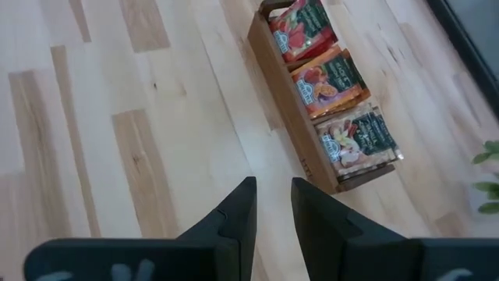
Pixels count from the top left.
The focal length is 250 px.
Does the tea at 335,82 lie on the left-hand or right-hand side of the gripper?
Right.
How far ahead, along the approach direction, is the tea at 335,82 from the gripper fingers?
203 mm.
